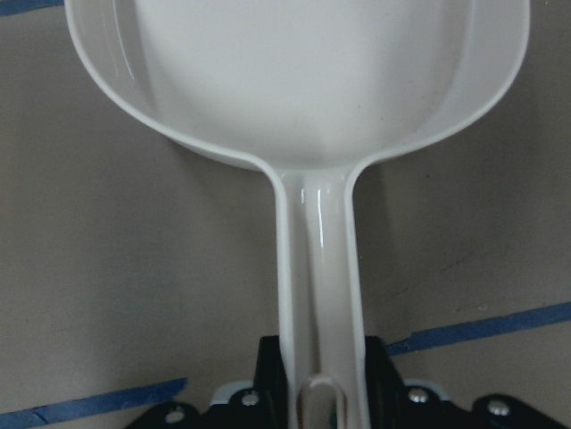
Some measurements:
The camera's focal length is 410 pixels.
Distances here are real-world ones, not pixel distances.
<question>Please determine how far apart the point at [124, 113] and the point at [434, 156] are.</question>
<answer>around 7.3 inches</answer>
<question>Estimate, in the real 3D scene, the distance from the point at [365, 172] to the point at [54, 326].</question>
<answer>around 7.7 inches</answer>
<question>depth of the point at [341, 370]</question>
<answer>around 5.8 inches</answer>
<question>Quick check: how far is the point at [341, 370] from the point at [45, 37]?</question>
<answer>around 10.0 inches</answer>
<question>What's the range from the camera to the point at [434, 156]?</question>
<answer>around 9.6 inches</answer>
<question>How far off is the point at [12, 77] from whoever took this picture?</question>
<answer>around 9.7 inches</answer>
<question>What's the distance to the point at [45, 37] from the camera position?</question>
<answer>around 9.8 inches</answer>
